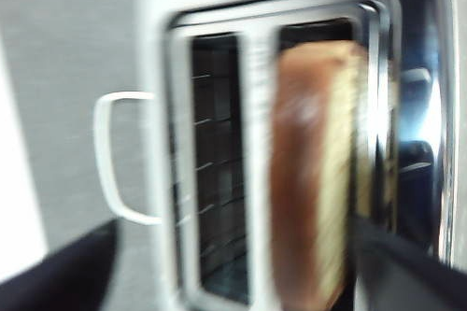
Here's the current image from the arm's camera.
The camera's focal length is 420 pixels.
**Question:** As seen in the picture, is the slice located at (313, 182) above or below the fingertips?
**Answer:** Above.

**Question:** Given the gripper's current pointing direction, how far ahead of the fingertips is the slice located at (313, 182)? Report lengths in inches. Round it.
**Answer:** 1 in.

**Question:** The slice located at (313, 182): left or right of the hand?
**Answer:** Right.

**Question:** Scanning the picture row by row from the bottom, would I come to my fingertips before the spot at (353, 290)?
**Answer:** No.

